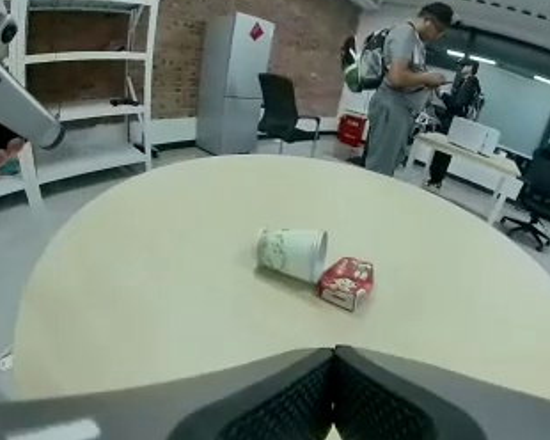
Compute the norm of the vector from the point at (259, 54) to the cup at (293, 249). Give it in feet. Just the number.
9.6
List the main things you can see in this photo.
There is a paper cup and a small red box on a table, with shelves, a tall grey cabinet or fridge, office chairs, a desk and people in the background.
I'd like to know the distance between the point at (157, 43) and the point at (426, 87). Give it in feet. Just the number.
8.5
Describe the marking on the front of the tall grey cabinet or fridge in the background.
It has a red diamond-shaped decoration near the top.
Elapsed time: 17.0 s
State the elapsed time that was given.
The elapsed time is 17.0 s.
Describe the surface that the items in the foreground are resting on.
They are resting on a pale, rounded tabletop.
